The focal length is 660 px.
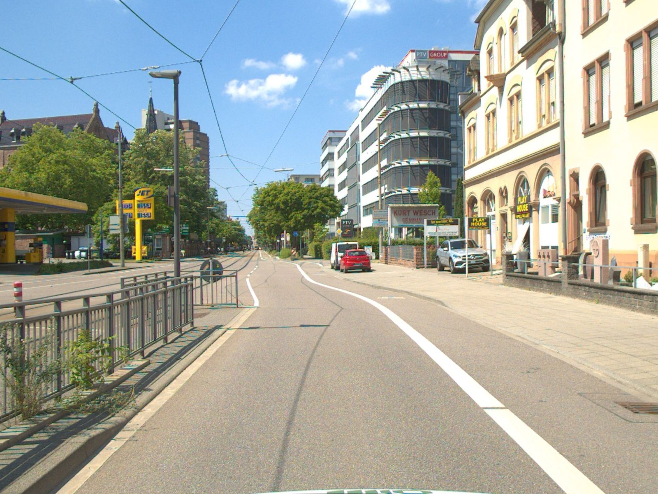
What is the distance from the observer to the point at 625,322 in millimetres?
12194

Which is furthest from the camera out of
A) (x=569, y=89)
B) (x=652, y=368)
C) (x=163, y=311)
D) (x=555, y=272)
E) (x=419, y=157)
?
(x=419, y=157)

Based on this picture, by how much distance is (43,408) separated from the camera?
18.1ft

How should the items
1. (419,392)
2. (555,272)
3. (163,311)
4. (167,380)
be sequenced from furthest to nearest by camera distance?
1. (555,272)
2. (163,311)
3. (167,380)
4. (419,392)

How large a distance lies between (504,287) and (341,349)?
12833 mm

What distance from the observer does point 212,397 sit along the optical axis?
6730mm

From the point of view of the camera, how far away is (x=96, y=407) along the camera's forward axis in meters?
5.91

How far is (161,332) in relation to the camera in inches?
406

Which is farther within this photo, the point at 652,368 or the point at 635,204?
the point at 635,204

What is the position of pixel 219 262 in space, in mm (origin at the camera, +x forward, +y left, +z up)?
(17531, 2878, -375)

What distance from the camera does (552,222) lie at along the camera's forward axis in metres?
27.1

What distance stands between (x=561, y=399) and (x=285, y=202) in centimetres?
7404

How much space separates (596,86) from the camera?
72.9 ft

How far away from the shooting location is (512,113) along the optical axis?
3161 centimetres

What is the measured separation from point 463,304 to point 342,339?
7.44m

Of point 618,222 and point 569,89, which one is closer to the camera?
point 618,222

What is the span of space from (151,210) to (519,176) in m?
53.3

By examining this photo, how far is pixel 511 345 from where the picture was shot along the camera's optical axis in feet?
34.3

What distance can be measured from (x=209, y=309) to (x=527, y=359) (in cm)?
970

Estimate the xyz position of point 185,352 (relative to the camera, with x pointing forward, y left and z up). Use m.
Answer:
(9.45, 2.03, -1.42)

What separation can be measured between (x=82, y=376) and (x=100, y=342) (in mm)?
383

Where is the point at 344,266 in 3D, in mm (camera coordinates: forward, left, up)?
(43337, -1001, -1235)

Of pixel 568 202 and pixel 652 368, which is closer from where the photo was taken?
pixel 652 368
